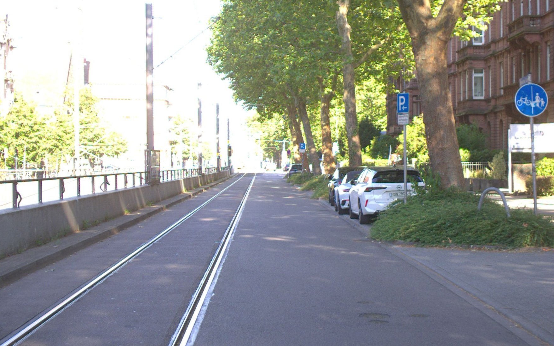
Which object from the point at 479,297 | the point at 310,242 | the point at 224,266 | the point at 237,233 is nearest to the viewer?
the point at 479,297

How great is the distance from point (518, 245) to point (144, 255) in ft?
20.2

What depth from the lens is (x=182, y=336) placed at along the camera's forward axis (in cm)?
959

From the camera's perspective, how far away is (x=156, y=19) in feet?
124

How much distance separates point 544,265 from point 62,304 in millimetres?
7147

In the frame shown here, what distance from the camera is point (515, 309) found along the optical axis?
11.2 meters

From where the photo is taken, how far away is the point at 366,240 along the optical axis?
21114 millimetres

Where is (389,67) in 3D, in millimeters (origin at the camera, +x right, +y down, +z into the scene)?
(6038, -5614, 57898)

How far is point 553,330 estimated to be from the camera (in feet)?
32.5

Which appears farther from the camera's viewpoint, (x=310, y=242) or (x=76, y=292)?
(x=310, y=242)

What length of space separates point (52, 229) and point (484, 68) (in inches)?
2382

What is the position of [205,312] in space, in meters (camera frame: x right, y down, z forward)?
(-0.71, 1.38, 10.73)

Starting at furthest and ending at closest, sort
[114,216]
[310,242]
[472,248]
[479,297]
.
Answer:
1. [114,216]
2. [310,242]
3. [472,248]
4. [479,297]

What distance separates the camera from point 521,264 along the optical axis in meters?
15.5

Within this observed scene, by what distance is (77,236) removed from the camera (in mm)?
19410

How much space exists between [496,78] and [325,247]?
2299 inches

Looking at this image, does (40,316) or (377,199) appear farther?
(377,199)

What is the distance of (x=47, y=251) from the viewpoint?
1638 cm

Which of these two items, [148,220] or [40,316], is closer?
[40,316]

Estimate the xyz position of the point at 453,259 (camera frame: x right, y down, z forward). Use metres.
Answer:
(2.76, 1.34, 16.87)

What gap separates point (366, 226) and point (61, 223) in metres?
8.77

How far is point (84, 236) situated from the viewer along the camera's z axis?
763 inches

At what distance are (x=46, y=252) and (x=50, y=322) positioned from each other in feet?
19.9
